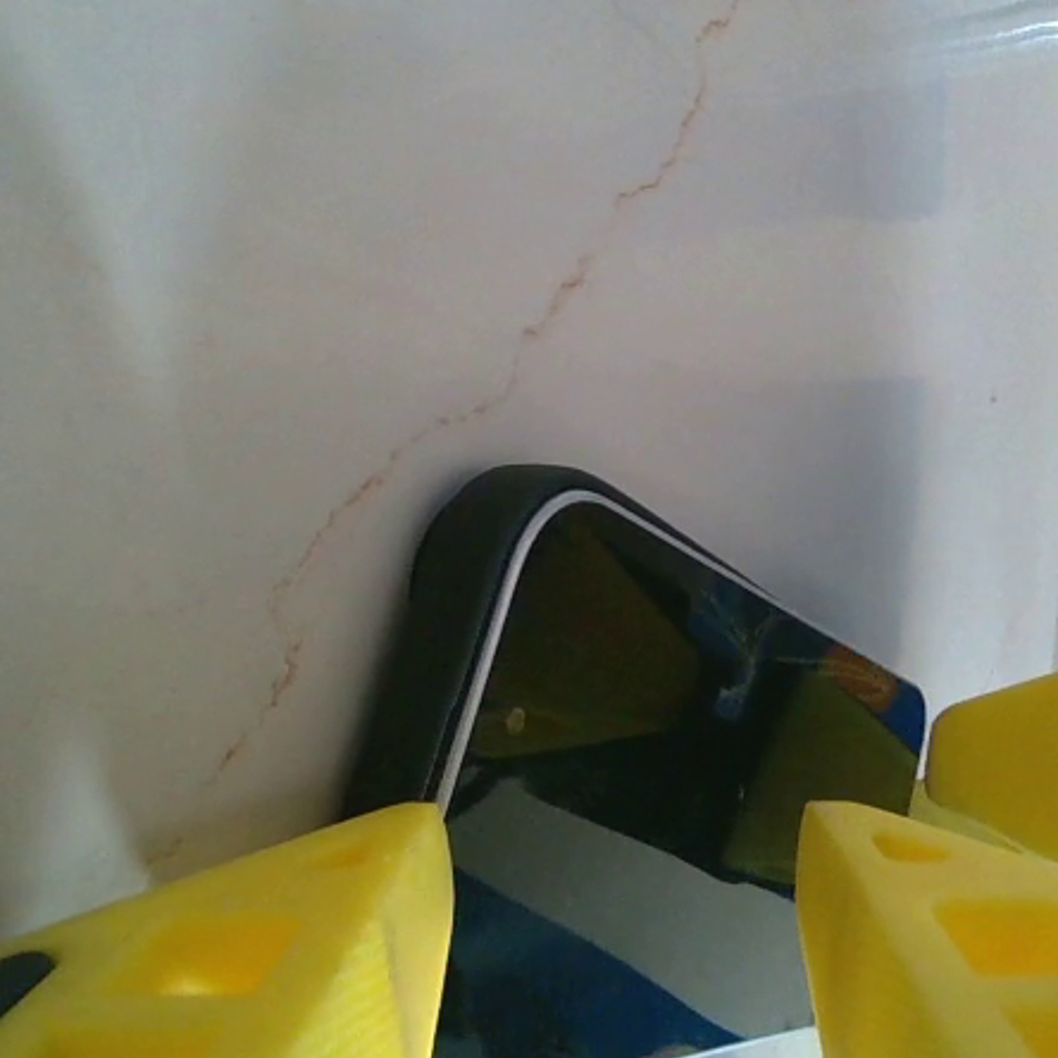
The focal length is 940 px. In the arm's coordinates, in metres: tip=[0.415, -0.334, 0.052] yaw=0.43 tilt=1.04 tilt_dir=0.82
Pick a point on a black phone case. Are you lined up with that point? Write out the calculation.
Black phone case: at (470, 539)
Going straight down, the gripper lands at: (490, 810)
Offset right in the image ≈ 0.003 m
Offset up in the image ≈ 0.030 m
Image right, in the arm's axes = (cos(yaw), sin(yaw)) = (cos(0.43), sin(0.43)) = (0.909, 0.417)
Image up, in the arm's axes = (-sin(yaw), cos(yaw)) = (-0.417, 0.909)
Move = offset right × image right + offset up × image up = 0.003 × (0.909, 0.417) + 0.030 × (-0.417, 0.909) = (-0.010, 0.029) m
New position = tip + move = (0.415, -0.334) + (-0.010, 0.029) = (0.405, -0.305) m
Length of the move = √((-0.010)² + 0.029²) = 0.031 m
Lined up (within 0.02 m)? 0.031 ≥ 0.02, so no
